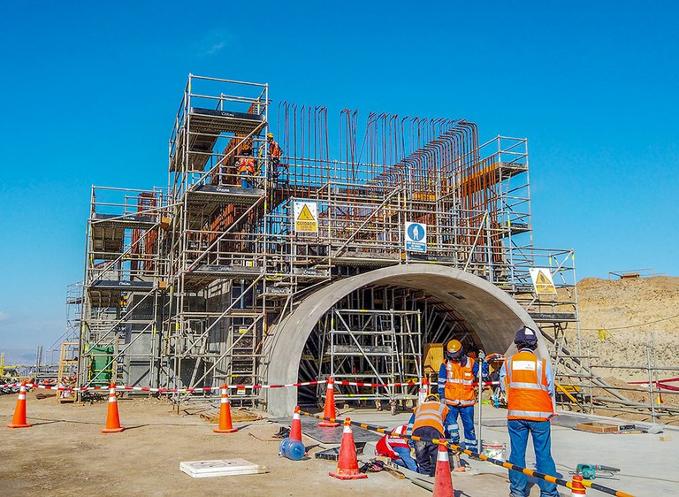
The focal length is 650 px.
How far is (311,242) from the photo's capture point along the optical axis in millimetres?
19266

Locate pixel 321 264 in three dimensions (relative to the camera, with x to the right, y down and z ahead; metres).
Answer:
(-0.54, 0.49, 19.28)

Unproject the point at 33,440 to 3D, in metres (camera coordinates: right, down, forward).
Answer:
(-5.67, 3.56, 11.96)

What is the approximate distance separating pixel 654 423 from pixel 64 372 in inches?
1202

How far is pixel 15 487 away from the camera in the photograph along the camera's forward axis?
8055mm

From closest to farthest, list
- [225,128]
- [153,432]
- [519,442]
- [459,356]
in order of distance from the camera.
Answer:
[519,442] < [459,356] < [153,432] < [225,128]

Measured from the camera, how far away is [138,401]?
2044cm

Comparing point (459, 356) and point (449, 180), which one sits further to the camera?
point (449, 180)

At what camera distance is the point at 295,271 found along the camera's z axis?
18719 millimetres

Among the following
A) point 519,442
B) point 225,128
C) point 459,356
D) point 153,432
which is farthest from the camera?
point 225,128

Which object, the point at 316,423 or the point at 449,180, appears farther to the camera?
the point at 449,180

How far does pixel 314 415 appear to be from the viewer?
15.1 meters

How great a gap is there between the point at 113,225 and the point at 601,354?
35.0 m

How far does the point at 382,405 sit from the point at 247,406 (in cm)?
422

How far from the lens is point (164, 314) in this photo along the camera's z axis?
2327 cm

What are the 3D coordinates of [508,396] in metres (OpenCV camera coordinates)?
(2.07, 1.81, 7.91)

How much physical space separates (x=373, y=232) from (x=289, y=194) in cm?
387

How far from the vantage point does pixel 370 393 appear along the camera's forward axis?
2041 cm

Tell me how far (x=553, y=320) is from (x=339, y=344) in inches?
290

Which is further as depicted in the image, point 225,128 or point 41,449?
point 225,128

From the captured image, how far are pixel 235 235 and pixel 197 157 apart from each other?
3.13 metres

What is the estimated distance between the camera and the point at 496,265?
22031 mm

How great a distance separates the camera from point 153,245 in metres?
29.2
